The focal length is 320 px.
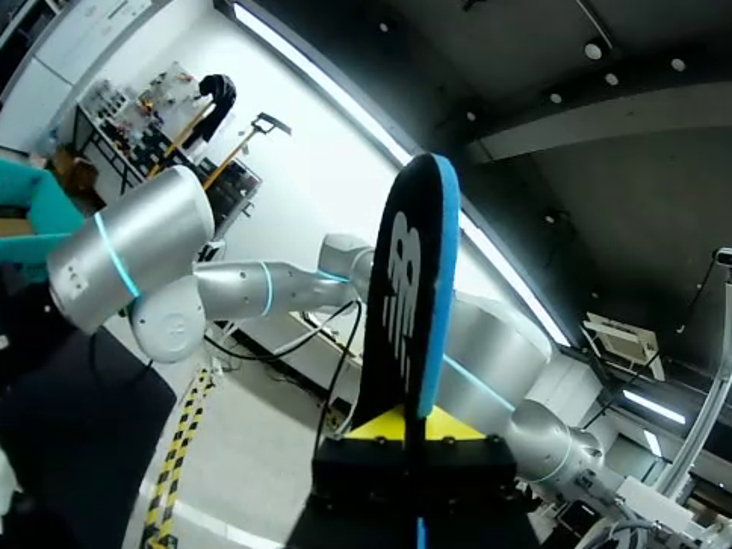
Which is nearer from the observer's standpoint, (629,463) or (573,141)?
(573,141)

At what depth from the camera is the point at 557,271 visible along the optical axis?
134.21 inches

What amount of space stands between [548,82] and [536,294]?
239.0cm

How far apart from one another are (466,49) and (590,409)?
5.25 meters

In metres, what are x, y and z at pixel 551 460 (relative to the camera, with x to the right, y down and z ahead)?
(0.261, 0.271, 0.347)

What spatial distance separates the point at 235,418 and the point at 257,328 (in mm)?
1245

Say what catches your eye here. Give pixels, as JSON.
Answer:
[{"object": "insole", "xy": [410, 285]}]

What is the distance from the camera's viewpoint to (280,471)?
1731 mm

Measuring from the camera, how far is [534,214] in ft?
10.57

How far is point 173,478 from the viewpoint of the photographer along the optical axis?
1008mm

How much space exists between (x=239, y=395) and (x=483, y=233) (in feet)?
8.91

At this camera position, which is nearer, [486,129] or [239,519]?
[239,519]

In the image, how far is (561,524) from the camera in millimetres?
3109

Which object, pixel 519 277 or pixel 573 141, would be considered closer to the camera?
pixel 573 141

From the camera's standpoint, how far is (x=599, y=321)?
2.80 meters

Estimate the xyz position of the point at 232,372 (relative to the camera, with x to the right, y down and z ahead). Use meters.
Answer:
(-1.165, 0.807, 2.463)

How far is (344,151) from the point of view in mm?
3046

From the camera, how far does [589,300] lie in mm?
3571
